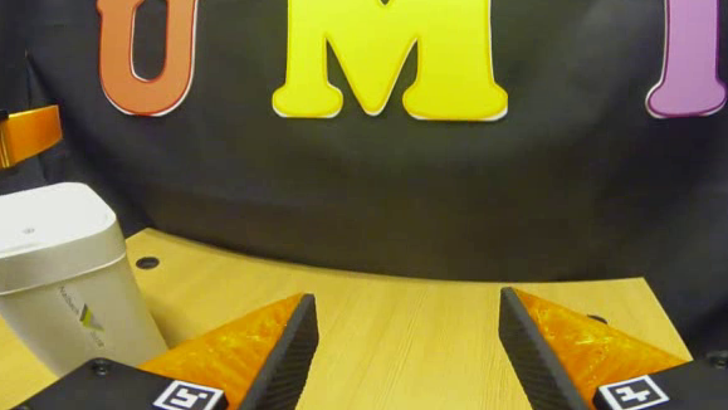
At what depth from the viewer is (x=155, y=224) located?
0.812 meters

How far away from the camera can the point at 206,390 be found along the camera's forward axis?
0.087 m

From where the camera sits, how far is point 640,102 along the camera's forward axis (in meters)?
0.447

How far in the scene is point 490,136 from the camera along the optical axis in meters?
0.522

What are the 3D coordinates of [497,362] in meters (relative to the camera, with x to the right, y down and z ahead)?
(0.176, 0.264, 0.512)

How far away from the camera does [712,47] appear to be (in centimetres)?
37.9

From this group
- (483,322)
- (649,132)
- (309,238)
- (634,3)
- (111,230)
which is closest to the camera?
(111,230)

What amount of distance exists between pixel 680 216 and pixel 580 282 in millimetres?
227

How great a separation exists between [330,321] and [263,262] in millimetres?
225

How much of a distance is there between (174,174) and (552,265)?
70.0 cm

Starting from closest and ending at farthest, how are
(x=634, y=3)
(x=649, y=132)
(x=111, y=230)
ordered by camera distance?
(x=111, y=230)
(x=634, y=3)
(x=649, y=132)

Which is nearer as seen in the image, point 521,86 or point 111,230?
point 111,230

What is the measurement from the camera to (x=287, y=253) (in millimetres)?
759

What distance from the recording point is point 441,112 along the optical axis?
1.704ft

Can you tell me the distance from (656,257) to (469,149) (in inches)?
16.96

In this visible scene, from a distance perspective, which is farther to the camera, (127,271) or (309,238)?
(309,238)

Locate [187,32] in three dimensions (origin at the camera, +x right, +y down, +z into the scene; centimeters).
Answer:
(-30.3, -30.4, 56.3)

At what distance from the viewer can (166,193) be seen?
0.724 meters

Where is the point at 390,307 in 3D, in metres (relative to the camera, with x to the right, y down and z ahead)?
(0.039, 0.195, 0.651)

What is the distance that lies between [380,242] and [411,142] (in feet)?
0.706

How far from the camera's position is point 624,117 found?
0.464m

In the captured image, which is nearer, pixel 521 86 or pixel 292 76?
pixel 521 86

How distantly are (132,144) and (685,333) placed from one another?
1.234 meters
